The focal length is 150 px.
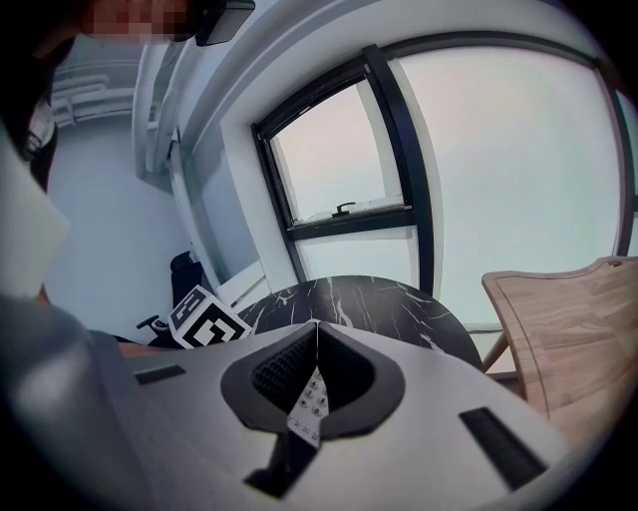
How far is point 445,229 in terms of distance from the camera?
0.634 m

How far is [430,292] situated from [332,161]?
946 mm

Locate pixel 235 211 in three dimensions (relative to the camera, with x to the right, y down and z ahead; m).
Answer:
(-0.567, -0.287, 0.927)

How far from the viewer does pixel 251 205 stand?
0.928 meters

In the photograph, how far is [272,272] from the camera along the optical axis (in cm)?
104.3

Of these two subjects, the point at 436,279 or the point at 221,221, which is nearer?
the point at 436,279

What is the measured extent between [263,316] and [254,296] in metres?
0.313

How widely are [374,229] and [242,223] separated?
827 millimetres

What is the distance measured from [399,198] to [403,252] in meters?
0.302

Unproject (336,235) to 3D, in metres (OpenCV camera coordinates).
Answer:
(0.114, -0.121, 0.984)

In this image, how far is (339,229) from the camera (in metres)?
0.922

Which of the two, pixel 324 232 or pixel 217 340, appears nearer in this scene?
pixel 217 340

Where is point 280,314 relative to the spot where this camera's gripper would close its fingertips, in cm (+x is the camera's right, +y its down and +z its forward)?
(-13.5, 17.4, 41.7)

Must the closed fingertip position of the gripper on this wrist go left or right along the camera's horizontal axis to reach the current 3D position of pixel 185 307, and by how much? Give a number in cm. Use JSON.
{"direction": "left", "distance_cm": 15.3}

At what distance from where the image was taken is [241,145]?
84.2cm

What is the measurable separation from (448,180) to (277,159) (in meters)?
1.077

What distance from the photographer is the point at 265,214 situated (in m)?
1.022

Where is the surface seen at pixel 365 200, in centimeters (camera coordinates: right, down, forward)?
(26.5, -30.6, 81.9)

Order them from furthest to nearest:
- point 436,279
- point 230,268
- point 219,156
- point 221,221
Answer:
point 230,268 → point 221,221 → point 219,156 → point 436,279

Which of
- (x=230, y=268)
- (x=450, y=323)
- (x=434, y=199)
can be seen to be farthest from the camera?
(x=230, y=268)

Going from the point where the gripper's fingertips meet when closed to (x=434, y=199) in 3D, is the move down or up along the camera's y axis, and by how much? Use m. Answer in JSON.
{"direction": "up", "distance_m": 0.320}

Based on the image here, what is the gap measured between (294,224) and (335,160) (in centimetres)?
53.8

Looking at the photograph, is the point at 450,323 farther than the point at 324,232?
No

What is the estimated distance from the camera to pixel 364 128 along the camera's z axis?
2.127 feet

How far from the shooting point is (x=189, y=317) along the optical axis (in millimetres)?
124

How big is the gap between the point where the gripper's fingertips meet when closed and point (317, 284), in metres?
0.558

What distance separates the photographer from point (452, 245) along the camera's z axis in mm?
637
